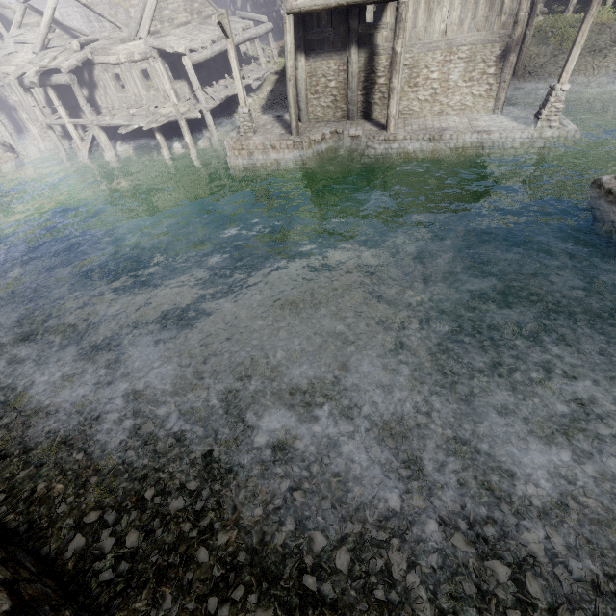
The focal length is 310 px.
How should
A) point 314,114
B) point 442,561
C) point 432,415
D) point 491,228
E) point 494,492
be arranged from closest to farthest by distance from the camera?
point 442,561
point 494,492
point 432,415
point 491,228
point 314,114

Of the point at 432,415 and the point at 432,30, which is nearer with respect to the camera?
the point at 432,415

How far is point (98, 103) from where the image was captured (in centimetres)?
2092

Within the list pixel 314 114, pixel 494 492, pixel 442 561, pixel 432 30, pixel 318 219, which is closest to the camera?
pixel 442 561

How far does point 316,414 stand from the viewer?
6.26 metres

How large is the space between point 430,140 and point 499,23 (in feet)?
16.8

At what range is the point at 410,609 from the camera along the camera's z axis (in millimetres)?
3854

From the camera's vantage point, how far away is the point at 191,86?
66.0 ft

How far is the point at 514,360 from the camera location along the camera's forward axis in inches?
269

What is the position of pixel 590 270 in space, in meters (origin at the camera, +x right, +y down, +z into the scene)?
(7.93, -1.04, 8.64)

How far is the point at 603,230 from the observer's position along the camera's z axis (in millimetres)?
9320

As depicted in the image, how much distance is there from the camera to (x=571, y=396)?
19.9ft

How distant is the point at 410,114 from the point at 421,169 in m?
4.11

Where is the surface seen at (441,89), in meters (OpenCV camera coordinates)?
(6.50, -10.68, 15.02)

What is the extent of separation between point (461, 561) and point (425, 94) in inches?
720

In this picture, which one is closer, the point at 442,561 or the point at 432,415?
the point at 442,561

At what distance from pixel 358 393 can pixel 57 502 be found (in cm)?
571

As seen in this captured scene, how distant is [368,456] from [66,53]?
27.0 m

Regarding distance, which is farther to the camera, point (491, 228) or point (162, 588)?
point (491, 228)

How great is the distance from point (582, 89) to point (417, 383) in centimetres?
2021

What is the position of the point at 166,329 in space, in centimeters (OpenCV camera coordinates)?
(-412, 63, 895)

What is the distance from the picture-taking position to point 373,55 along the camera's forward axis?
570 inches

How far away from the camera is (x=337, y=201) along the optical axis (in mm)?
13141
